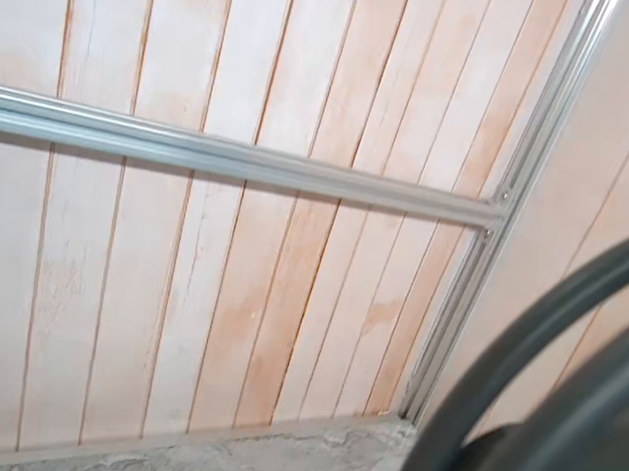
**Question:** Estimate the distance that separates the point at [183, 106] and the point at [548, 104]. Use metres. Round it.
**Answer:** Roughly 0.53 m.

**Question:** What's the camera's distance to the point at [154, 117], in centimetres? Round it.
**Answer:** Somewhere near 67 cm.

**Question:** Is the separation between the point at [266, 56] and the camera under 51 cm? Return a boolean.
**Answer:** false

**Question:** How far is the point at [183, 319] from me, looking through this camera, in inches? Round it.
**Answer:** Its depth is about 30 in.

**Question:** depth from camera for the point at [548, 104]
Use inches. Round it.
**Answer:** 35 in from the camera.

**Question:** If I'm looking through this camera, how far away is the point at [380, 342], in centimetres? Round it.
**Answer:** 97 cm, roughly.

